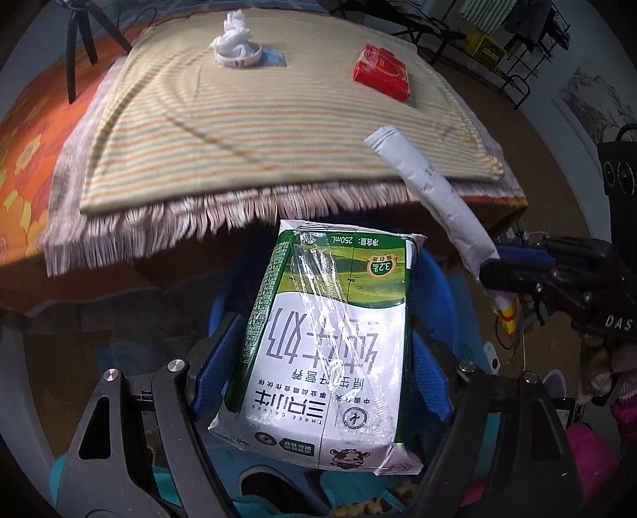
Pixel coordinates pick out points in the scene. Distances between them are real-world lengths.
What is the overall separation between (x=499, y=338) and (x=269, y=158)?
0.77 meters

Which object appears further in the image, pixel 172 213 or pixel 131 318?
pixel 131 318

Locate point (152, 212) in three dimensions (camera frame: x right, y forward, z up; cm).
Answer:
(-12.0, 14.7, 2.9)

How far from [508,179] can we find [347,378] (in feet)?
1.43

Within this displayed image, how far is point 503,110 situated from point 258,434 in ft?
8.51

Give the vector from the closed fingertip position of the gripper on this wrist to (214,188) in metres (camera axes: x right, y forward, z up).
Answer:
(-0.075, 0.032, 0.080)

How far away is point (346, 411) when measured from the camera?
0.08 metres

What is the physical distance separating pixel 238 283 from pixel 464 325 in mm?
547

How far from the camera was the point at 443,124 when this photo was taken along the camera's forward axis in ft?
0.94

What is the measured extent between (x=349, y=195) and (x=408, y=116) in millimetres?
169

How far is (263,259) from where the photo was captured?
23.0 cm

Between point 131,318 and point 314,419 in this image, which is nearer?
point 314,419

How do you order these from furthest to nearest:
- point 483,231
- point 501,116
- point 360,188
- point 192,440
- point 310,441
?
point 501,116, point 360,188, point 483,231, point 310,441, point 192,440

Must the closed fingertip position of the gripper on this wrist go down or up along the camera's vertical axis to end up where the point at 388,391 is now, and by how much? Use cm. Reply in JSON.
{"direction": "down", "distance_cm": 2.0}

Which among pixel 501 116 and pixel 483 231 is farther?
pixel 501 116

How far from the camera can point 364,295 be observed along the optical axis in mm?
110

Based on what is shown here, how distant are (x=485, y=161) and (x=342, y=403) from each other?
1.230ft

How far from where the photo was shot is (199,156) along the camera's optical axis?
16.8cm

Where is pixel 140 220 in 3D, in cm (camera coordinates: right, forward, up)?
(-12.8, 14.2, 2.2)

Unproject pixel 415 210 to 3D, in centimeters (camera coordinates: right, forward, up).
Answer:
(9.9, 23.6, 4.2)

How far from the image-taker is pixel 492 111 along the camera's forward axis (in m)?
1.31

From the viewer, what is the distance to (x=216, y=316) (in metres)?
0.18

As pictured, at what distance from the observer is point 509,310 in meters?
0.12

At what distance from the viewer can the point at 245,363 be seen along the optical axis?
0.10m

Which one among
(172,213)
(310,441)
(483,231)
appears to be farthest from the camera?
(172,213)

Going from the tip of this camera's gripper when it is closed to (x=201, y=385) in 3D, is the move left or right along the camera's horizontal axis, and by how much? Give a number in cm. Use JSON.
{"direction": "left", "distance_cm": 3.8}

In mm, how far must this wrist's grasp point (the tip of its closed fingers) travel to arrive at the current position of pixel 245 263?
103
